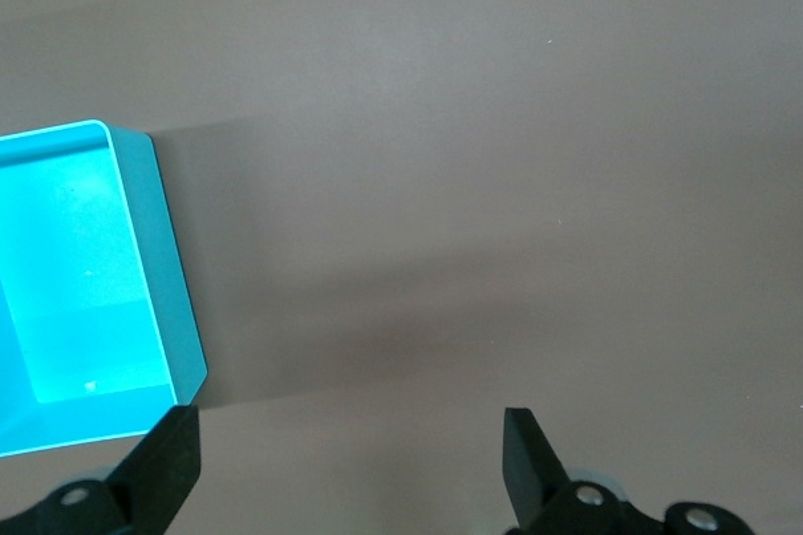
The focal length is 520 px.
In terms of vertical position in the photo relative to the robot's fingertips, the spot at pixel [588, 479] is further down.
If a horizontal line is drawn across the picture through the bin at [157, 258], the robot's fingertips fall below it.
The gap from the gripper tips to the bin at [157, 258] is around 0.431 metres.
